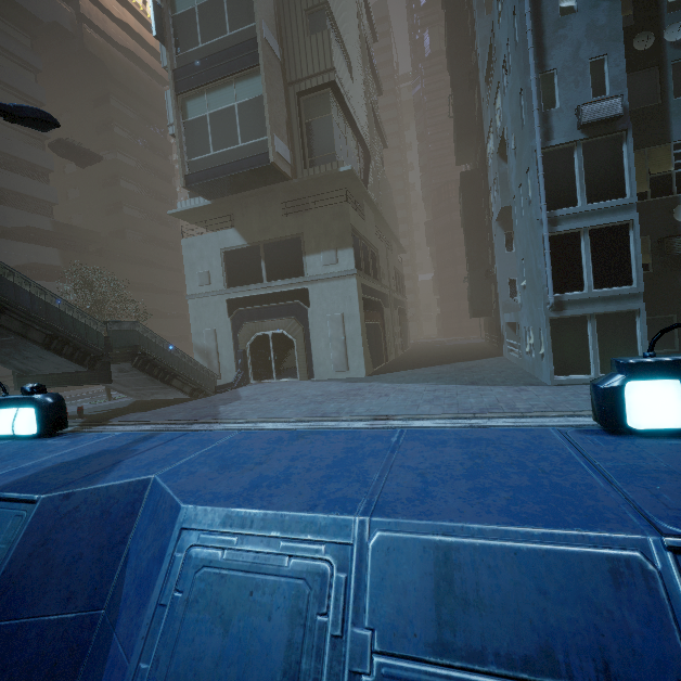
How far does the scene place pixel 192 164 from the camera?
800 inches

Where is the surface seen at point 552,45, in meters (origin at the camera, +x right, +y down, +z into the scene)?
(7.42, -10.34, 12.16)

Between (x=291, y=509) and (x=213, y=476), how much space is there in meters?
0.69

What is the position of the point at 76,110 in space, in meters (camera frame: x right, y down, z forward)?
(-30.27, -26.42, 40.14)

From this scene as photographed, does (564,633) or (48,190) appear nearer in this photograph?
(564,633)

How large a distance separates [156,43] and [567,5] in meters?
52.7

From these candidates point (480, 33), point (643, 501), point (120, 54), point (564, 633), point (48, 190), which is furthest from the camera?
point (120, 54)

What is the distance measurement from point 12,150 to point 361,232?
3052 cm

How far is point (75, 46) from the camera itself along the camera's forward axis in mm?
35763

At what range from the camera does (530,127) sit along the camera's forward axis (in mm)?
12482

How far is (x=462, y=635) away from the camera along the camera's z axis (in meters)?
1.08

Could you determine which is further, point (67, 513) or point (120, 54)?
point (120, 54)

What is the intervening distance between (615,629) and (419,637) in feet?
1.85

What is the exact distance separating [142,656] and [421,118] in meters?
79.7

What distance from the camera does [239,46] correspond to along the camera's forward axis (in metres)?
18.8

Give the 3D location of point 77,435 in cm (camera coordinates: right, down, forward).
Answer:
(-254, 92, 336)

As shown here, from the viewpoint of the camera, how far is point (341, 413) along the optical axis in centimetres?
1163

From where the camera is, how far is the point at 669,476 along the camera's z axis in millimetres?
1434

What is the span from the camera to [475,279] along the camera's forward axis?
1126 inches

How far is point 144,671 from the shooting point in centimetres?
129

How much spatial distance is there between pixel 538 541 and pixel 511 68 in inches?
763

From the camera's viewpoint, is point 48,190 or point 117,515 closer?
point 117,515

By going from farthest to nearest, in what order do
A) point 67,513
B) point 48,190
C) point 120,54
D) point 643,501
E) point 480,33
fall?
1. point 120,54
2. point 48,190
3. point 480,33
4. point 67,513
5. point 643,501
